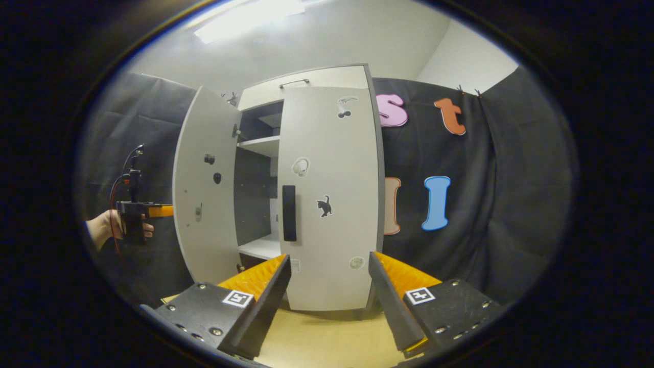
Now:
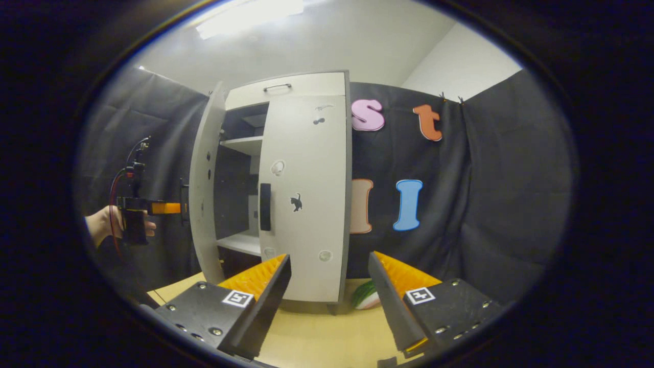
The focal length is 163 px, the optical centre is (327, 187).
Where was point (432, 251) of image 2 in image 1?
[459, 251]
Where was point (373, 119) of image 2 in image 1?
[395, 114]
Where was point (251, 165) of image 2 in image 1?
[271, 167]
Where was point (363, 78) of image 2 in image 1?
[379, 73]
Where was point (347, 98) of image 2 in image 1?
[371, 91]
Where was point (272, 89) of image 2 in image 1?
[288, 86]
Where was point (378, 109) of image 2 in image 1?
[399, 104]
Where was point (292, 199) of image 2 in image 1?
[319, 203]
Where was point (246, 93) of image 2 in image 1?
[261, 92]
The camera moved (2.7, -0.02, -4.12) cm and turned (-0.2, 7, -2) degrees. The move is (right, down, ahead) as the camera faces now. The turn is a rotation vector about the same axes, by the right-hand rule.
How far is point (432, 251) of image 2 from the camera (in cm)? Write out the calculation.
Same point in image 1: (459, 251)
Lens distortion: too large to triangulate
Depth ≈ 80.1 cm
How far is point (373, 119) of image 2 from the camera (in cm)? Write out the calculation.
Same point in image 1: (395, 114)
Lens distortion: too large to triangulate
Depth ≈ 81.2 cm
